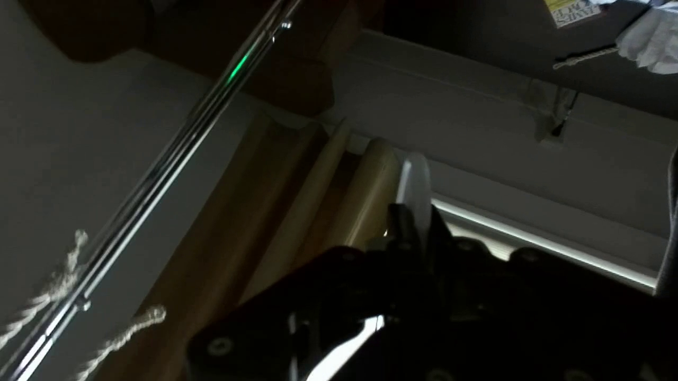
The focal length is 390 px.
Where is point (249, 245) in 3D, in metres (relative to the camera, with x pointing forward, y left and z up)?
(1.126, 0.268, -0.157)

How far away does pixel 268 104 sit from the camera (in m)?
1.486

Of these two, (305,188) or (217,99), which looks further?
(305,188)

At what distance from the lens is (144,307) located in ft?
3.591

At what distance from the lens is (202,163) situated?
4.627 ft

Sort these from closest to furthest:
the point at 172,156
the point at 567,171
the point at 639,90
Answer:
the point at 172,156
the point at 639,90
the point at 567,171

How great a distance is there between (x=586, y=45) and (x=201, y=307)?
121.9 centimetres

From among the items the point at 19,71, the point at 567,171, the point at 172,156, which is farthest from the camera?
the point at 567,171

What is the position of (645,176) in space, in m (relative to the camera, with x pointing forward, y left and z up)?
(1.377, -1.075, 0.054)

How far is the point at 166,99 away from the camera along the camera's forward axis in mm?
1521

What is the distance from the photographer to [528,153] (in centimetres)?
143.5

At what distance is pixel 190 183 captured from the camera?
1374 millimetres

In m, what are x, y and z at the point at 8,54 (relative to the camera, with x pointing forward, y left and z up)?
(1.135, 0.974, 0.400)

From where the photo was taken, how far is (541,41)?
3.391 ft

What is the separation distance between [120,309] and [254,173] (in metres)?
0.582

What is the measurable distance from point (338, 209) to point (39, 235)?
3.246 feet

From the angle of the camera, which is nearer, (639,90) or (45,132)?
(639,90)

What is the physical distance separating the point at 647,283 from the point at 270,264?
3.725 ft

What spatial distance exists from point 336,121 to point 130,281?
2.964 ft

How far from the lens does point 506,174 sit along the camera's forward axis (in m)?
1.398

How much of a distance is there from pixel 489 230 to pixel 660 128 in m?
0.812

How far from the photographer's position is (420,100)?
1.560 meters
